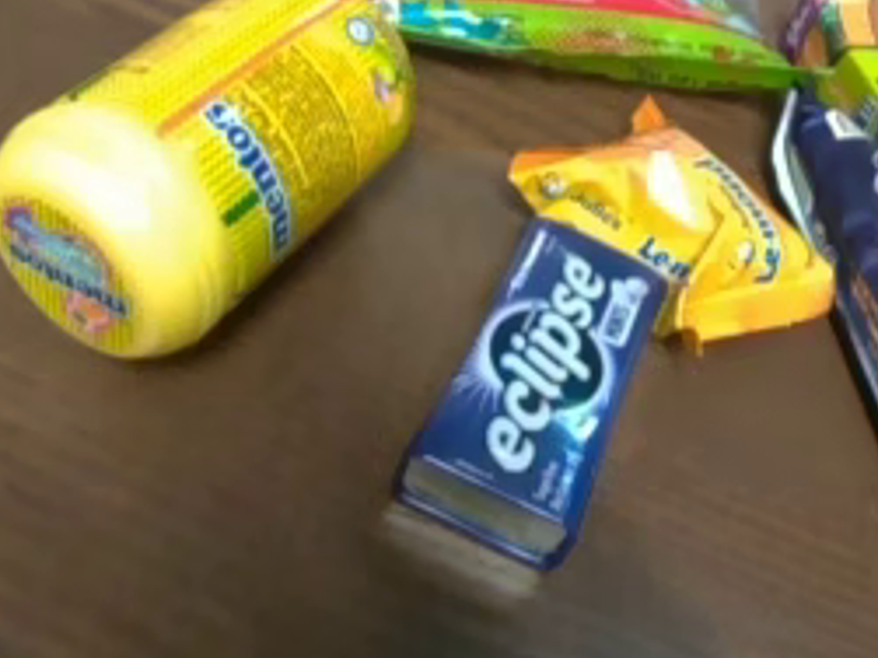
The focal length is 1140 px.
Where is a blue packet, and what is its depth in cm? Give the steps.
Location: (505, 449)
Edge pixels: (467, 358), (609, 425)
Span in pixels = sqrt((609 - 467)^2 + (425 - 358)^2) = 157 px
Real span: about 3.4 cm
Depth = focal length * real span / span in pixels = 1140 * 3.4 / 157 = 24.7 cm
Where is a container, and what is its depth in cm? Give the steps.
Location: (166, 183)
Edge pixels: (119, 63), (291, 247)
Span in pixels = sqrt((291 - 119)^2 + (247 - 63)^2) = 252 px
Real span: about 5.2 cm
Depth = focal length * real span / span in pixels = 1140 * 5.2 / 252 = 23.5 cm
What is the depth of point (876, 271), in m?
0.31
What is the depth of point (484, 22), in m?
0.34
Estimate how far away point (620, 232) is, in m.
0.28
